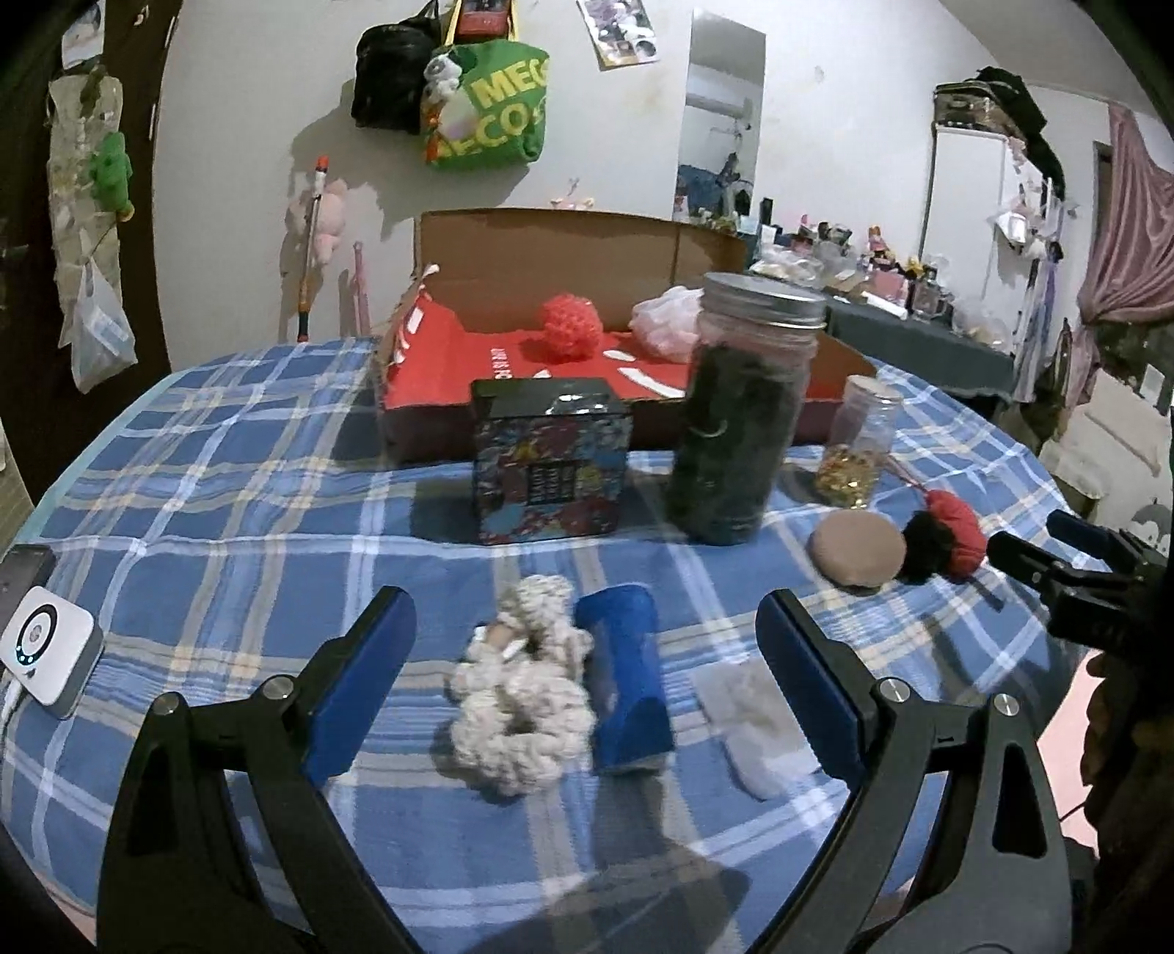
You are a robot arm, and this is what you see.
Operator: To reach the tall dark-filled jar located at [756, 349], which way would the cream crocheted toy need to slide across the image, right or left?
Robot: Right.
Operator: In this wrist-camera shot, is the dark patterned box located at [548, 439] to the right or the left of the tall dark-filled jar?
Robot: Left.
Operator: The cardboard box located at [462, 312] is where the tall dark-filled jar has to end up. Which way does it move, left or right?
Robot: Left.
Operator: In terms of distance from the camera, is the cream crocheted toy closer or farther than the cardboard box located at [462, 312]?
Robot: Closer.
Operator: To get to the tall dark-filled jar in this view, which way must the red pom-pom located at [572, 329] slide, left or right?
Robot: Right.
